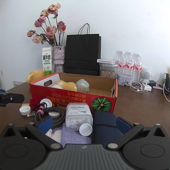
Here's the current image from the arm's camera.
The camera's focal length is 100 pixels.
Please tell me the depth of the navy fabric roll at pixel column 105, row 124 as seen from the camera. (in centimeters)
20.6
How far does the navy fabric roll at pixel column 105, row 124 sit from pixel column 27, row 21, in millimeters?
1290
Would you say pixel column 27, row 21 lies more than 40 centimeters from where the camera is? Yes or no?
Yes
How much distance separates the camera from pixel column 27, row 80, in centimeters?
48.1
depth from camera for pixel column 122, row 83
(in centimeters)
59.7
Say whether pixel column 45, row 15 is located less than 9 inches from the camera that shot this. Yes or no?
No
